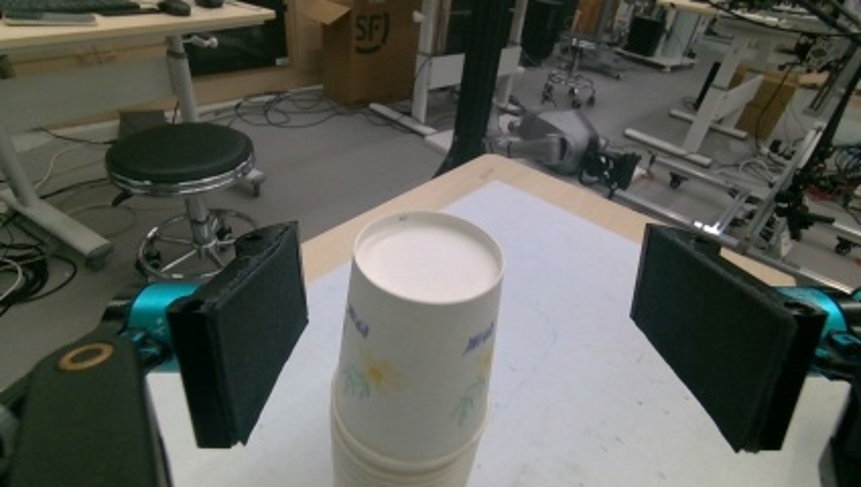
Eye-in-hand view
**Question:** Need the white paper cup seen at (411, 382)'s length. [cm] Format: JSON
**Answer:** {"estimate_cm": 9.9}

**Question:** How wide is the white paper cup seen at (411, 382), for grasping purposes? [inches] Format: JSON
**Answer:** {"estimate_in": 2.2}

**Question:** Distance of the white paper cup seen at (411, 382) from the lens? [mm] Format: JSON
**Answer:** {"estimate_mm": 154}

